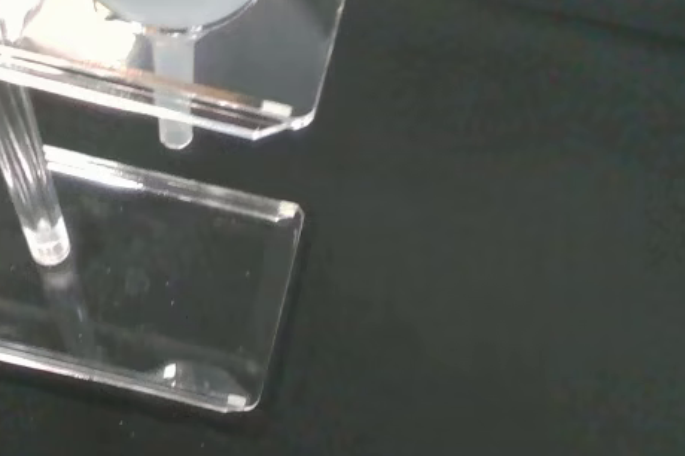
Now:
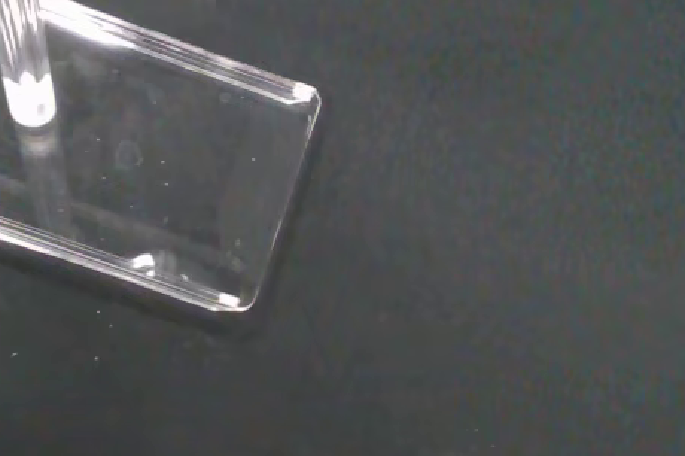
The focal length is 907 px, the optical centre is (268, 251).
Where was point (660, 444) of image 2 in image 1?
out of view
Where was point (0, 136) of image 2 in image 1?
[25, 274]
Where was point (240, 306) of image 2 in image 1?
[247, 405]
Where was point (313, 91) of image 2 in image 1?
[296, 207]
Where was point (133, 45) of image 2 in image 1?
[134, 184]
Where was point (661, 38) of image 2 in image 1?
[607, 123]
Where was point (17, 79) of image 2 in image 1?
[34, 226]
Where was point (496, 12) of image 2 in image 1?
[454, 118]
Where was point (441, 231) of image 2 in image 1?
[424, 318]
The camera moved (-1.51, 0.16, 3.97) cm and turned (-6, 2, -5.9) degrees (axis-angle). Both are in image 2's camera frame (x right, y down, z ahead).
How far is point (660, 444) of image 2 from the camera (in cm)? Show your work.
Same point in image 1: out of view, so can't triangulate
Depth ≈ 33.3 cm
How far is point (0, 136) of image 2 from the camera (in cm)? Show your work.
Same point in image 1: (25, 274)
Lens distortion: small
With the camera's turn undone = (25, 274) rotated by (6, -2, 5.9) degrees = (-7, 152)
Disparity in y = 152 - 136 = 16 px
Pixels from centre = 152 - 251 = -99 px
Depth = (focal length · move down - pixels from centre · move ahead) / disparity = (907 · 0.16 - (-99) · 3.97) / 16 = (145.12 - (-393.03)) / 16 = 538.15 / 16 = 33.6 cm
